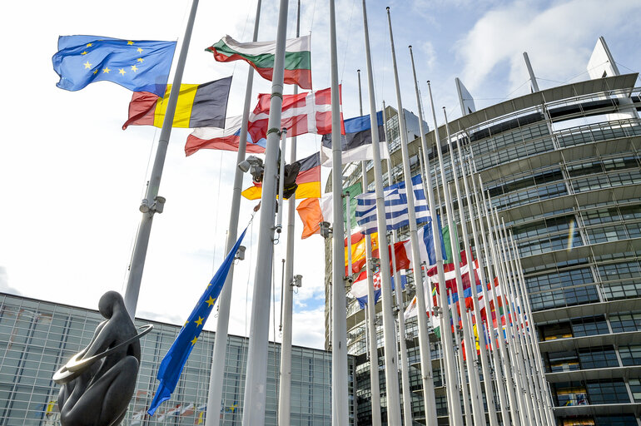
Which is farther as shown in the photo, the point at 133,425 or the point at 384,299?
the point at 133,425

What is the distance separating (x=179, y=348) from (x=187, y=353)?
31 centimetres

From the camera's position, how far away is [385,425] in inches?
2367

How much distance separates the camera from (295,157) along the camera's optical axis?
49.5 ft

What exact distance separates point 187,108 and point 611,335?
50145 millimetres

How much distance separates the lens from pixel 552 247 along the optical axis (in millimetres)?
53438

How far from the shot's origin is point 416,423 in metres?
55.8

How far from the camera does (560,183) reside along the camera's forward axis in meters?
55.8

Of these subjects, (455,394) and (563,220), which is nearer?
(455,394)

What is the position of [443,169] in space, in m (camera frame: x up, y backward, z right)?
(2.58, -25.66, 7.25)

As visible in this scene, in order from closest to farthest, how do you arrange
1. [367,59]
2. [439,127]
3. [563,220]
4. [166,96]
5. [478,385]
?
[166,96] < [367,59] < [478,385] < [563,220] < [439,127]

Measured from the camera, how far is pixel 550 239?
177ft

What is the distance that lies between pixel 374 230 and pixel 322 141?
4.19 meters

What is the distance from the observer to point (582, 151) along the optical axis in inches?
2148

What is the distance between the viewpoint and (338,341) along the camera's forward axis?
11711 mm

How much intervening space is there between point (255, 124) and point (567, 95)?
55.0 metres

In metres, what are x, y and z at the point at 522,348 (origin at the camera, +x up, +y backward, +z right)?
(-11.35, -36.44, 16.93)

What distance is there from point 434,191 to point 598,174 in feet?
64.0

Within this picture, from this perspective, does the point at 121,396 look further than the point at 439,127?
No

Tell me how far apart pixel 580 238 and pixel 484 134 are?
20234 millimetres

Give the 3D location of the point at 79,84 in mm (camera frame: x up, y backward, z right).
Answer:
(3872, -13078, -7255)

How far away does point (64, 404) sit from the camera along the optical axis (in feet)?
21.6

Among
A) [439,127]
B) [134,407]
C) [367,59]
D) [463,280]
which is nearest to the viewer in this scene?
[367,59]
